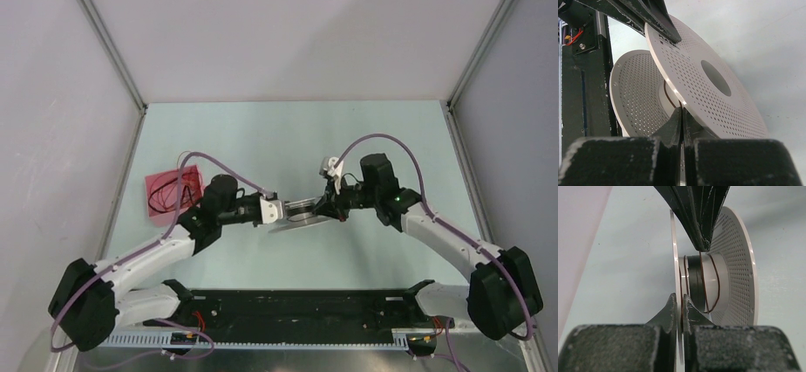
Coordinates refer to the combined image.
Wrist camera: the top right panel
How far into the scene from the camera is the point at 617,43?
384 millimetres

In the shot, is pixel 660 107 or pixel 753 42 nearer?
pixel 660 107

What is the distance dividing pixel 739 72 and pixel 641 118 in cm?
22.5

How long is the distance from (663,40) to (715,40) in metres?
0.226

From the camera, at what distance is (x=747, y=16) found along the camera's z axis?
0.333 metres

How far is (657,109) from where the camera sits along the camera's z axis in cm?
17.4

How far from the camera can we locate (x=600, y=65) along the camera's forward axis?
0.370m

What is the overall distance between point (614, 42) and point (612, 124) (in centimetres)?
20.6

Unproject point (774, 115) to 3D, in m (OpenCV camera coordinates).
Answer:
(0.165, 0.044, 0.269)

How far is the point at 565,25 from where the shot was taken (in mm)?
436

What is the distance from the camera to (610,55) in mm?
386

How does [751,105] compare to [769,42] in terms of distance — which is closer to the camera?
[751,105]

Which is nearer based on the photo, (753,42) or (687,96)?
(687,96)

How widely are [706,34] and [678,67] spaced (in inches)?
9.68

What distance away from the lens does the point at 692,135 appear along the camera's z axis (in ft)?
0.262

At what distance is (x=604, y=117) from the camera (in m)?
0.330

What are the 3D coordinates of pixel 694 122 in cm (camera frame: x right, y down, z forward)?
(0.7, 2.1, 10.1)
